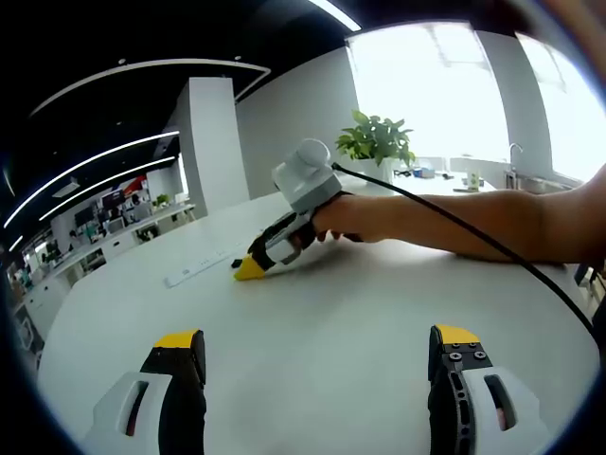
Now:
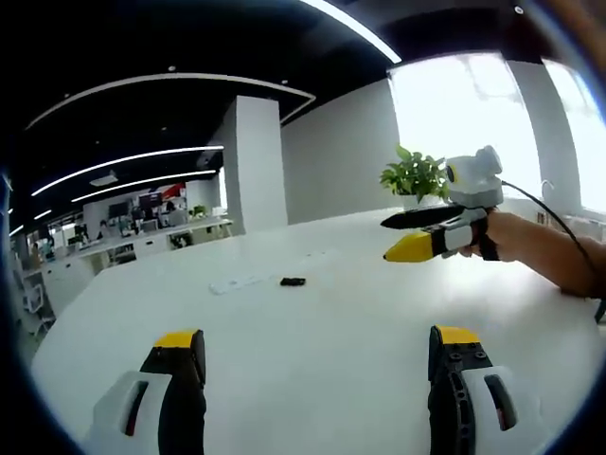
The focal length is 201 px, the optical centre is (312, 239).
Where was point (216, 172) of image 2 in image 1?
[175, 157]
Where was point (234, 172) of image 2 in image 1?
[191, 156]
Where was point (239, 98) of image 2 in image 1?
[191, 79]
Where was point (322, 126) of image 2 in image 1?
[278, 98]
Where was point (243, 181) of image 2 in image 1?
[201, 163]
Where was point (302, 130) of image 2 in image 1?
[258, 104]
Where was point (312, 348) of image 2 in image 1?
[259, 336]
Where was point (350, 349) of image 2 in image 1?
[299, 334]
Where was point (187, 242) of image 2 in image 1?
[154, 233]
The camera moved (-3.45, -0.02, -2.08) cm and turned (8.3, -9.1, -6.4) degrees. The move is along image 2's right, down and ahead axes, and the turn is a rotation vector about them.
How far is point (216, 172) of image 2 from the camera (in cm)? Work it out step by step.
Match in image 1: (175, 157)
Lens distortion: too large to triangulate
Depth ≈ 498.6 cm
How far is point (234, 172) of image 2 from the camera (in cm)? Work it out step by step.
Match in image 1: (191, 156)
Lens distortion: too large to triangulate
Depth ≈ 245.0 cm
